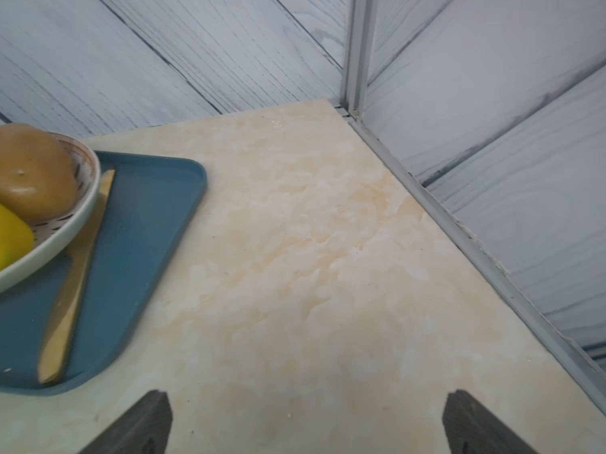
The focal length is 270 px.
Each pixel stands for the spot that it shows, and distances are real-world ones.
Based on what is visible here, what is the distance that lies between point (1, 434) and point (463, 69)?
446 mm

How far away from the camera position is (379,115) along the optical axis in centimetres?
42.2

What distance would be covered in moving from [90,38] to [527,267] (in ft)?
1.752

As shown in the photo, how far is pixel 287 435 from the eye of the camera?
0.151m

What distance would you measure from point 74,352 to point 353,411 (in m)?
0.182

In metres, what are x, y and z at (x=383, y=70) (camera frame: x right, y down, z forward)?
(0.117, -0.211, 0.394)

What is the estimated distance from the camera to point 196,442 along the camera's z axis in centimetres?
15.0

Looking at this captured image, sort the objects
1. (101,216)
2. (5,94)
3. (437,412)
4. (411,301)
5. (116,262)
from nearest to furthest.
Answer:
(437,412) < (411,301) < (116,262) < (101,216) < (5,94)

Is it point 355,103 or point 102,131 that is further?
point 355,103

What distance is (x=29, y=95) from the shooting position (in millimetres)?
349

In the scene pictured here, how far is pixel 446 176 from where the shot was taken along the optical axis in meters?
0.329

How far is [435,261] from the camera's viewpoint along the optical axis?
0.750 feet

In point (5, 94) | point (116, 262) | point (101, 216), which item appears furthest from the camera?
point (5, 94)

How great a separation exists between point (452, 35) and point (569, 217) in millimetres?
204

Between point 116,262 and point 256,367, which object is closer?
point 256,367

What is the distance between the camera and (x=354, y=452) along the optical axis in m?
0.145

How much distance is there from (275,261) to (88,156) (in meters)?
0.194

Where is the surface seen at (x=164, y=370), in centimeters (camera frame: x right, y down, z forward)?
(-8.7, 8.5, 17.4)

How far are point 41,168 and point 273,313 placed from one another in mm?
209

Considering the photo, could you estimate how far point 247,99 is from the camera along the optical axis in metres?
0.427

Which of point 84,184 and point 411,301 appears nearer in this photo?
point 411,301

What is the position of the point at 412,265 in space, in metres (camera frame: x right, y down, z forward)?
(0.094, 0.031, 0.226)

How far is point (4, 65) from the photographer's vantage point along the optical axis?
1.070 feet
